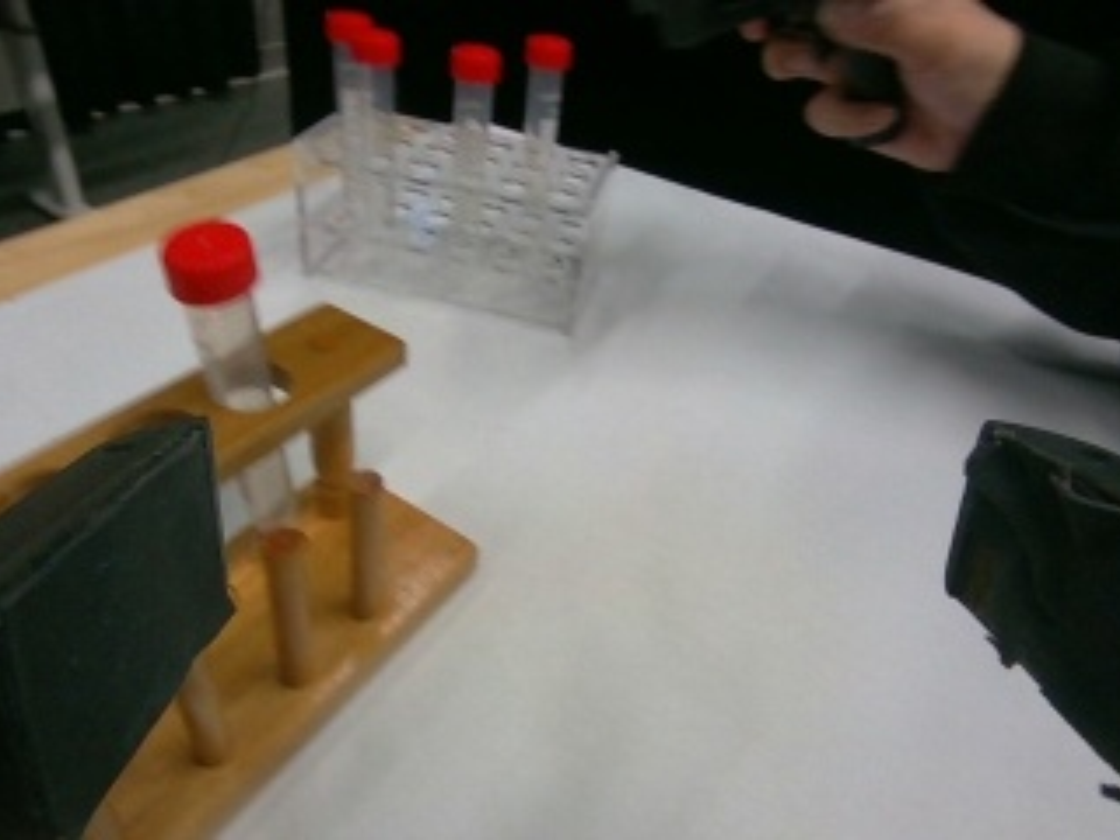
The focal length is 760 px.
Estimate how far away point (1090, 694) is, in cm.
7.1
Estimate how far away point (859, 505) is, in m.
0.322
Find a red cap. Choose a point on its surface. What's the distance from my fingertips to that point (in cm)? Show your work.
Where the fingertips would meet: pixel (579, 471), depth ≈ 11.4 cm
Red cap: pixel (208, 253), depth ≈ 17.2 cm
Forward = object depth - fingertip depth = 17.2 - 11.4 = 5.8 cm
Right of the fingertips ≈ -7.9 cm
Down from the fingertips ≈ -4.5 cm
Straight-line distance = √(forward² + right² + down²) = √(5.8² + (-7.9)² + (-4.5)²) = 10.8 cm
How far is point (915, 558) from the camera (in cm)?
30.1
